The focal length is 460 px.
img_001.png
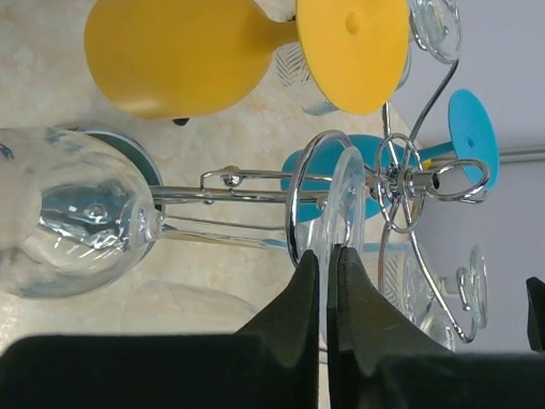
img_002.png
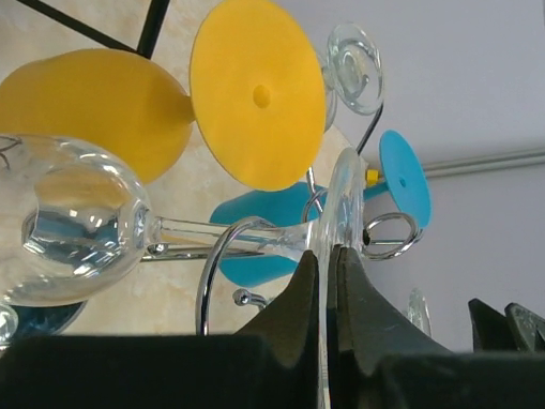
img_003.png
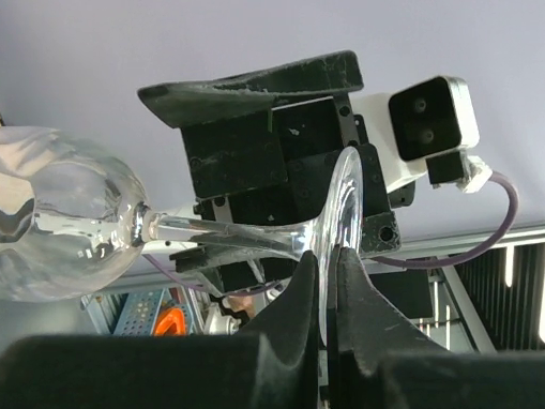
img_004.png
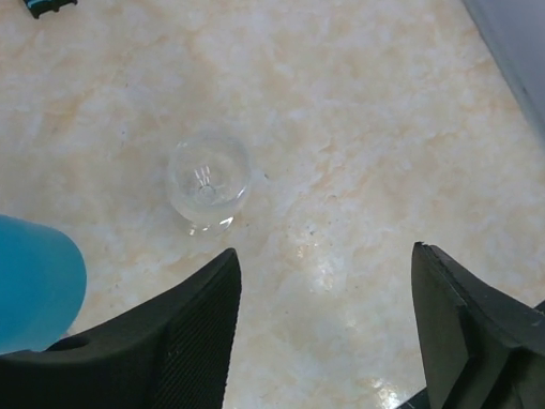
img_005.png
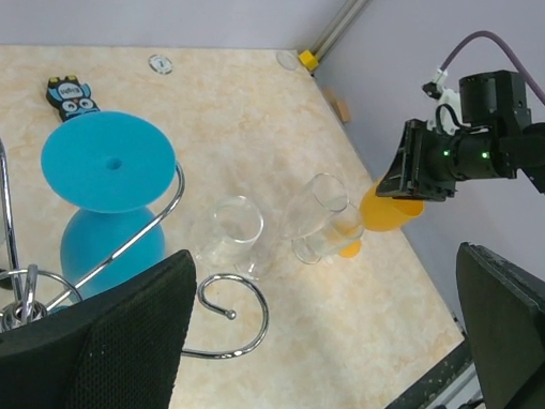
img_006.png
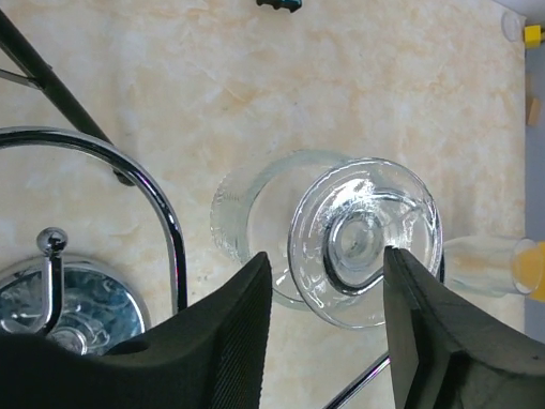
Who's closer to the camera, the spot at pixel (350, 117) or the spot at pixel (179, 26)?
The spot at pixel (179, 26)

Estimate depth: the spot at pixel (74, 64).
About 420 millimeters

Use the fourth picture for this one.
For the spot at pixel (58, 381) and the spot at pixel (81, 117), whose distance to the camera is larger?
The spot at pixel (81, 117)

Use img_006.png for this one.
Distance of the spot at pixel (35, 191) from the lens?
About 406 millimeters

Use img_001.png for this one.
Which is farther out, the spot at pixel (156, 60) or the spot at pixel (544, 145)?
The spot at pixel (544, 145)

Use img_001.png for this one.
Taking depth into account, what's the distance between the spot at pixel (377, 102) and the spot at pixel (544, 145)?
About 930 millimeters

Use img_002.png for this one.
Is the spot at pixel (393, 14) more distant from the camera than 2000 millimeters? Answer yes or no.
No

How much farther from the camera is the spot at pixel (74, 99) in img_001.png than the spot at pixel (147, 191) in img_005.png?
162 millimeters

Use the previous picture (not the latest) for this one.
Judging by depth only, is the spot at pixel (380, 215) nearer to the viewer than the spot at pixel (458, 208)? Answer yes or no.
Yes

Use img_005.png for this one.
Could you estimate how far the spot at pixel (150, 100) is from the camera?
About 768 millimeters

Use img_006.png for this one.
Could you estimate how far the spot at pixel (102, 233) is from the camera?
About 429 millimeters

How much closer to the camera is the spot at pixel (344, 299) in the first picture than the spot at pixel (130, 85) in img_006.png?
345 millimeters

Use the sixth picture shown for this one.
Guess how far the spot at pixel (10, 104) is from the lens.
About 398 millimeters

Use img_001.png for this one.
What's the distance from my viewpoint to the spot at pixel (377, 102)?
About 198 millimeters

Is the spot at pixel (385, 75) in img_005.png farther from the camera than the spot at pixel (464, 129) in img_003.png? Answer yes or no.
Yes

